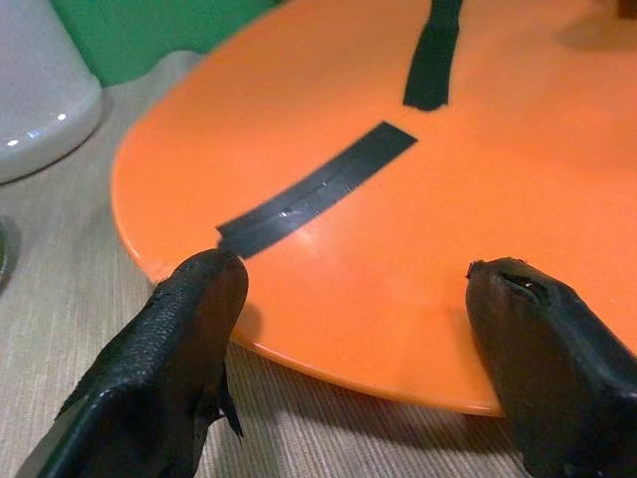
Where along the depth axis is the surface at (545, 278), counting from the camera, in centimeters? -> 8.0 cm
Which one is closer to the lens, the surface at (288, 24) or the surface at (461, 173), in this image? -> the surface at (461, 173)
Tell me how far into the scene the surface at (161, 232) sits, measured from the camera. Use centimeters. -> 13.4 cm
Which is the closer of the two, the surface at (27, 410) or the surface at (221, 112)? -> the surface at (27, 410)
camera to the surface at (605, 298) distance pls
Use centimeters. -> 10.1 cm
